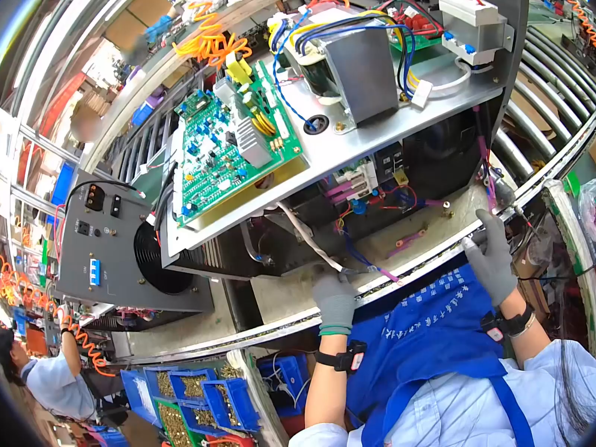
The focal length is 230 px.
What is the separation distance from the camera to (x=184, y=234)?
279mm

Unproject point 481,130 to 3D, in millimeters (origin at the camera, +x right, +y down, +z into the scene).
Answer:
(268, -135, 233)

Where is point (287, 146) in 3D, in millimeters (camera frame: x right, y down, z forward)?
(-10, -75, 215)

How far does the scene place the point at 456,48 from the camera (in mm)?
149

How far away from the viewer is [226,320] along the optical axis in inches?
22.04

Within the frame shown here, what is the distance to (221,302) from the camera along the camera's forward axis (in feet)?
1.907

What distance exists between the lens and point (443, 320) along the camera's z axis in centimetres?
43.5

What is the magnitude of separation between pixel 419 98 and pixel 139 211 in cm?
59.9

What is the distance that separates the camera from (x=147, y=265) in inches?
17.16

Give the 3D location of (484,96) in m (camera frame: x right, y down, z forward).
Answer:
(0.212, -0.145, 0.165)

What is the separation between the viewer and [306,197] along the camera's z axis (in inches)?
12.79

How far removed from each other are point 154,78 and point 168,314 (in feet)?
2.401

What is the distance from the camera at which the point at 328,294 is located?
40.5 cm

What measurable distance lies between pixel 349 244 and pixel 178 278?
1.372ft

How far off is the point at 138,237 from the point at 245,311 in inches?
14.19

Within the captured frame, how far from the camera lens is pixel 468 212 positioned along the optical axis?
1.277 feet
